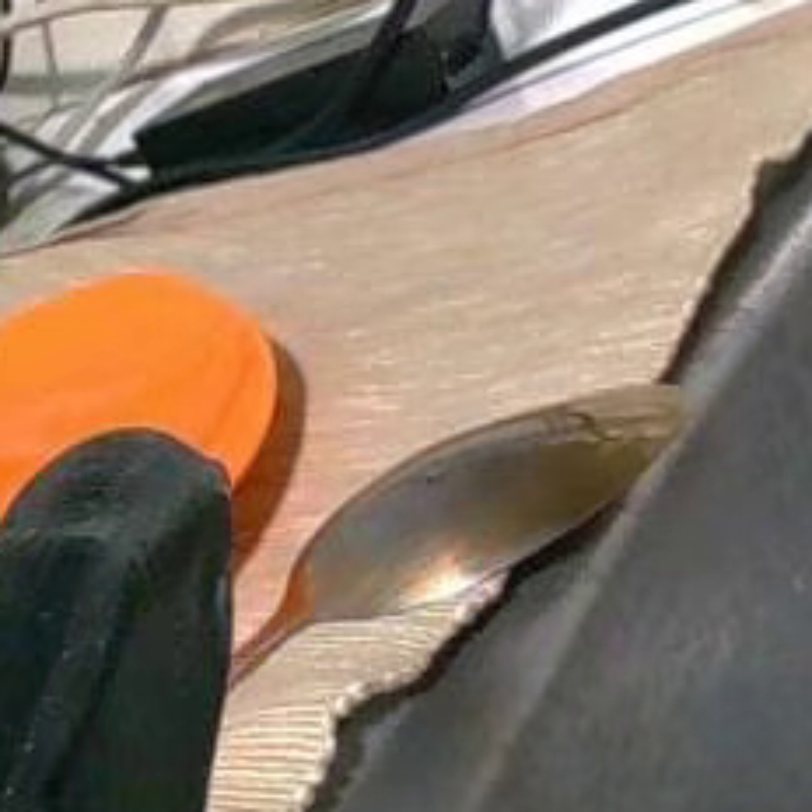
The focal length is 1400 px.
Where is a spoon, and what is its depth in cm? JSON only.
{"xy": [477, 502], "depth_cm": 21.2}
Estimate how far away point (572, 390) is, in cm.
23.9
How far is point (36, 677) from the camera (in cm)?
6.9
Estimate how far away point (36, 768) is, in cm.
6.4
